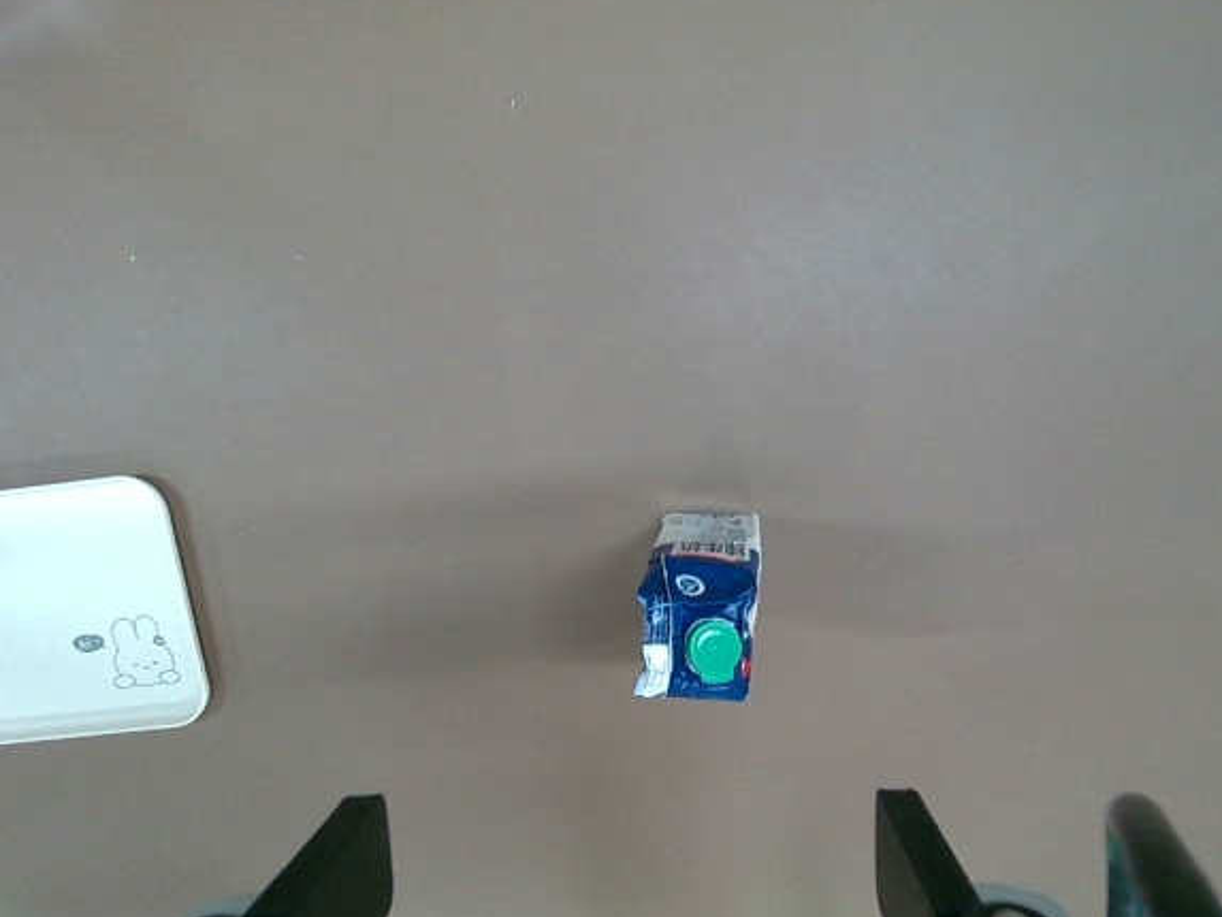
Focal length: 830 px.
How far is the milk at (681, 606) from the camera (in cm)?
49.5
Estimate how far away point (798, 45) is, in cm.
59.2
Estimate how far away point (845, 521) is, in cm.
65.2
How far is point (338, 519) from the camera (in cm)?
67.5
